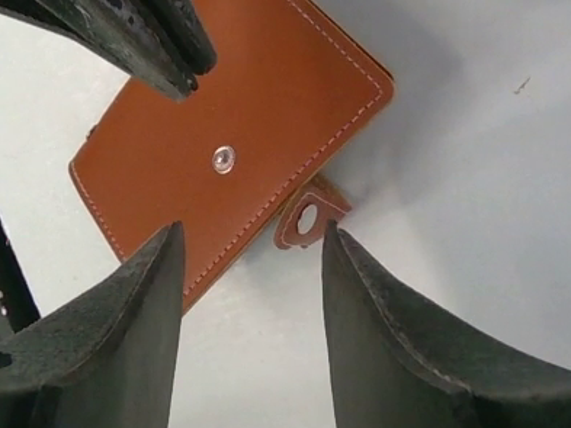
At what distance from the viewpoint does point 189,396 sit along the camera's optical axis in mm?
253

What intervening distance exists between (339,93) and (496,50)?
5.4 cm

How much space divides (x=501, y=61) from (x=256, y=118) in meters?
0.078

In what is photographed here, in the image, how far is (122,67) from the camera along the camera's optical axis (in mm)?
142

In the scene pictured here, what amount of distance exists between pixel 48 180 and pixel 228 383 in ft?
0.359

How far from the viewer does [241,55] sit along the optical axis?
19.8 centimetres

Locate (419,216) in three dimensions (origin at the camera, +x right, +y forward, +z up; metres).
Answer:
(0.044, 0.212, -0.001)

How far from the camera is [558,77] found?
191 millimetres

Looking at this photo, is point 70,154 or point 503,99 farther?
point 70,154

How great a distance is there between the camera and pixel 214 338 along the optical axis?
9.62 inches

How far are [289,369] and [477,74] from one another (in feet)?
0.407

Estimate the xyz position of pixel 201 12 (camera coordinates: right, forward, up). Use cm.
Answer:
(-2.8, 20.5, 6.8)

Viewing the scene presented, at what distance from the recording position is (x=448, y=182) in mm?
207

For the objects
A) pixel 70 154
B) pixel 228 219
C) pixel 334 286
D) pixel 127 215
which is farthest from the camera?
pixel 70 154

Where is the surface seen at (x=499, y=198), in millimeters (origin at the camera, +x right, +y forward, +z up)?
(68, 203, 5)

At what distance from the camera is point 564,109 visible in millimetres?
192

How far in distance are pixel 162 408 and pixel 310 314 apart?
0.125 m

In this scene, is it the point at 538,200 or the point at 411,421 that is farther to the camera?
the point at 538,200

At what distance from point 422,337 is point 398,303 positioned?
13 mm

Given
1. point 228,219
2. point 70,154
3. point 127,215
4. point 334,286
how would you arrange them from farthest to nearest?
point 70,154 → point 127,215 → point 228,219 → point 334,286

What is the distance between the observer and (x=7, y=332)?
27.3 centimetres

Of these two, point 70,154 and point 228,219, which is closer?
point 228,219

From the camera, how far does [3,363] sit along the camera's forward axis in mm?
72
